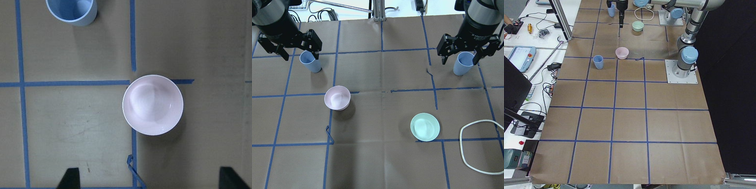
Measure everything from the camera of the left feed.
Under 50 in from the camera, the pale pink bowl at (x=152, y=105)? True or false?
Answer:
True
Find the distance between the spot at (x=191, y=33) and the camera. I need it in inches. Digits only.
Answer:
18
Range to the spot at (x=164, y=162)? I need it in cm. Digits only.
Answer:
50
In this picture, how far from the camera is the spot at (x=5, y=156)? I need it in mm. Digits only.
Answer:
516
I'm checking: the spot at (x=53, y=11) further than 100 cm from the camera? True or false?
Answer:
False
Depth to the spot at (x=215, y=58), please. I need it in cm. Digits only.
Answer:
47
